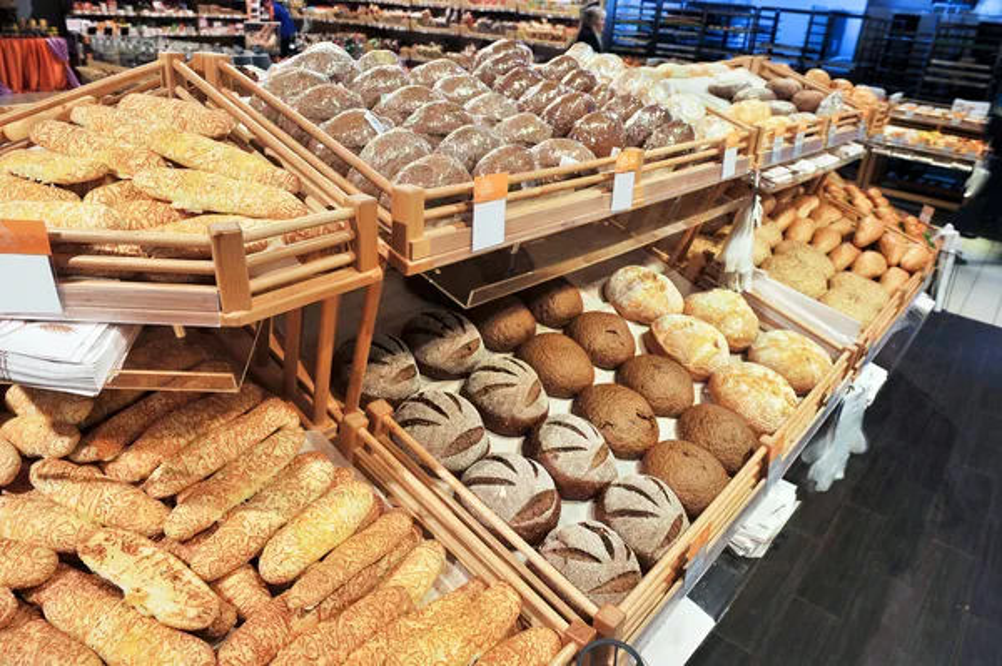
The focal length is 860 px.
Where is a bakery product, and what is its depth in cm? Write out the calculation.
Position in the image: (516, 493)
Edge pixels: (475, 463), (555, 526)
Apparent size = √((555 − 475)² + (526 − 463)²) = 102 px
True size ≈ 12.4 cm
Distance from the camera = focal length × true size / apparent size = 860 × 12.4 / 102 = 104.5 cm
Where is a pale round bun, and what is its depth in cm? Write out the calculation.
Position in the image: (754, 396)
Edge pixels: (713, 374), (792, 413)
Apparent size = √((792 − 713)² + (413 − 374)²) = 88 px
True size ≈ 13.4 cm
Distance from the camera = focal length × true size / apparent size = 860 × 13.4 / 88 = 131.0 cm
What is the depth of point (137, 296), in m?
0.75
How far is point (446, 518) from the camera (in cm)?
97.2
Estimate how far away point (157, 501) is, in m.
0.88
